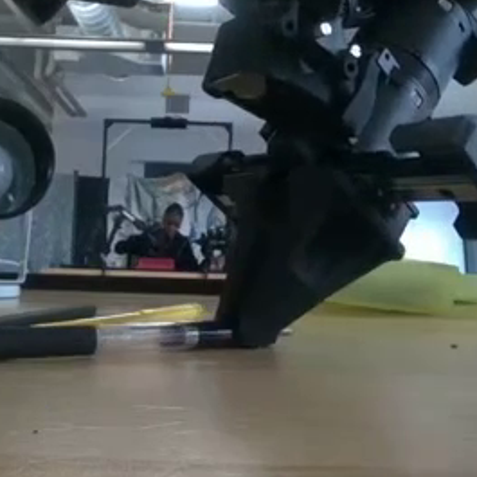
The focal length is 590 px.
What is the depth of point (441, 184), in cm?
22.5
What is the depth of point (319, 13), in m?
0.23
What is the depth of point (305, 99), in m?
0.25
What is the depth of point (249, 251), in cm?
27.7
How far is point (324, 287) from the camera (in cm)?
26.0
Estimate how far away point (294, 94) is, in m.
0.25
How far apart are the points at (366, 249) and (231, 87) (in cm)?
9.4
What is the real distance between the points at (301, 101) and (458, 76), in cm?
13.7
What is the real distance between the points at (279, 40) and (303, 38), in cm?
1.0
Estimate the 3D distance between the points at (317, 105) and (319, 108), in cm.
0.4
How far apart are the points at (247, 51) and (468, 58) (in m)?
0.15
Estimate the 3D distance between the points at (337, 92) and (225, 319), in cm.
11.3
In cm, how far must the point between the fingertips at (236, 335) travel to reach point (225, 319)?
0.9
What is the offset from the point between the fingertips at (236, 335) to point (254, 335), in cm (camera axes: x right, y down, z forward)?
0.7, -0.2, -0.9
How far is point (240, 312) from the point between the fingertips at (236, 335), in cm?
1.3
